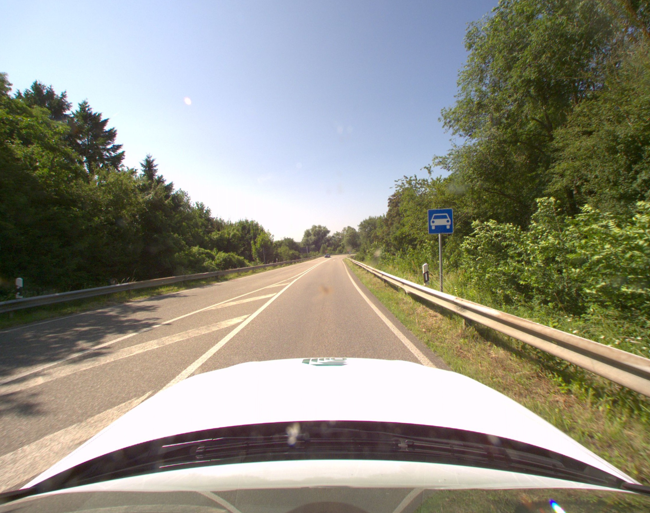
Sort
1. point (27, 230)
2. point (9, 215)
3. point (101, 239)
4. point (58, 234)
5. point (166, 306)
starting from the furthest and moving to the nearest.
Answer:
1. point (101, 239)
2. point (58, 234)
3. point (27, 230)
4. point (9, 215)
5. point (166, 306)

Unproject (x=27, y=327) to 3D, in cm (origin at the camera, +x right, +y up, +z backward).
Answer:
(-722, -170, -657)

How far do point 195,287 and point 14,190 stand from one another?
9320mm

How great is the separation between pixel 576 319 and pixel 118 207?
20.5 meters

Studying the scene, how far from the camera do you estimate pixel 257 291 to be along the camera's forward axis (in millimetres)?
12030

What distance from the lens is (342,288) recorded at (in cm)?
1288

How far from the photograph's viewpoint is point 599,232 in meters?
5.49

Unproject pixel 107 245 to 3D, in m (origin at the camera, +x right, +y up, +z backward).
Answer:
(-12.45, 0.62, -15.52)

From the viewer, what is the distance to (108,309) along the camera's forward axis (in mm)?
8638

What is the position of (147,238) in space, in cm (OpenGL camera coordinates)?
(-1348, 133, -2056)

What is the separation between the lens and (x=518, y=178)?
15.2 meters

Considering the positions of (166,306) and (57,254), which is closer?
(166,306)

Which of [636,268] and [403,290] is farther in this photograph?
[403,290]

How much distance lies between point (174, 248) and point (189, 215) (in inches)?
1156

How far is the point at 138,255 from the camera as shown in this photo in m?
17.1

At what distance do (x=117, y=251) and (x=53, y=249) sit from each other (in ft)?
12.5

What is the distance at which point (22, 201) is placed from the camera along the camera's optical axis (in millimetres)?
10633

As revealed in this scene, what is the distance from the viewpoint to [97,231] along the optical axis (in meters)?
15.7

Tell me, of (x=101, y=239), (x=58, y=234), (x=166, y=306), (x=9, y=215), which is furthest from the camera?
(x=101, y=239)

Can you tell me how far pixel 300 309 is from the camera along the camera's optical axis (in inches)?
308

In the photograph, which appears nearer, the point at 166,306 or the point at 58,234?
the point at 166,306

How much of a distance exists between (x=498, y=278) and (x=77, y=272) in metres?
18.4

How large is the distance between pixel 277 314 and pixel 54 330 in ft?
15.9
